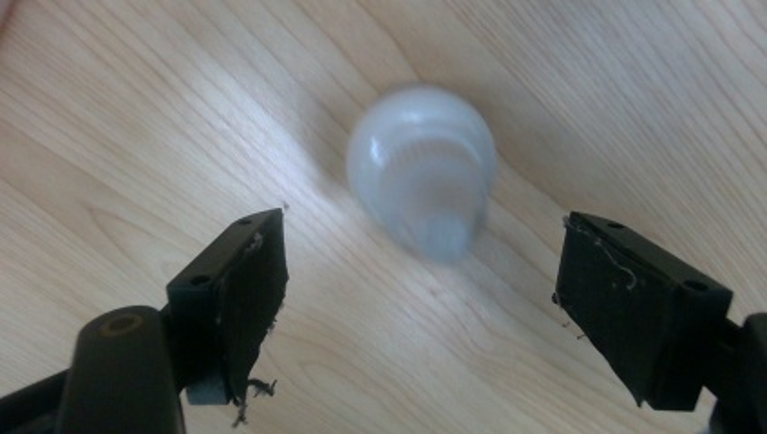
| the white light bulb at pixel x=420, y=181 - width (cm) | 4.8 |
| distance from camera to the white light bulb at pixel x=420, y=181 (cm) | 12.7 |
